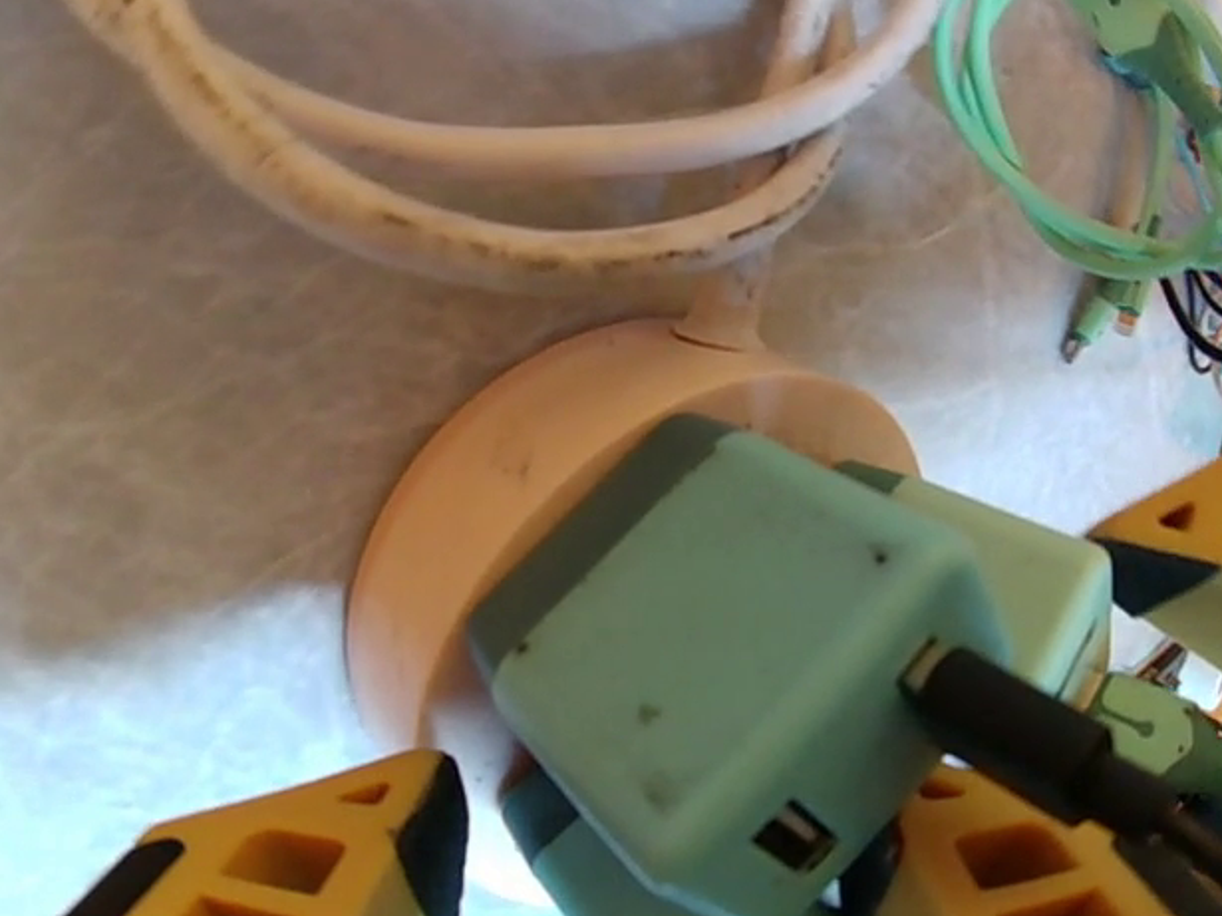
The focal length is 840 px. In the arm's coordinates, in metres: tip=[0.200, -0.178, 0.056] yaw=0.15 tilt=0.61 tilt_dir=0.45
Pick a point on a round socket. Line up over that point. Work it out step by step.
Round socket: at (489, 517)
Spot straight below the gripper: (479, 587)
Offset right in the image ≈ -0.007 m
Offset up in the image ≈ 0.026 m
Image right, in the arm's axes = (cos(yaw), sin(yaw)) = (cos(0.15), sin(0.15)) = (0.989, 0.149)
Image up, in the arm's axes = (-sin(yaw), cos(yaw)) = (-0.149, 0.989)
Move = offset right × image right + offset up × image up = -0.007 × (0.989, 0.149) + 0.026 × (-0.149, 0.989) = (-0.011, 0.025) m
New position = tip + move = (0.200, -0.178) + (-0.011, 0.025) = (0.189, -0.153) m
Distance to move = √((-0.011)² + 0.025²) = 0.027 m
Lined up before the move (within 0.02 m)? 0.027 ≥ 0.02, so no
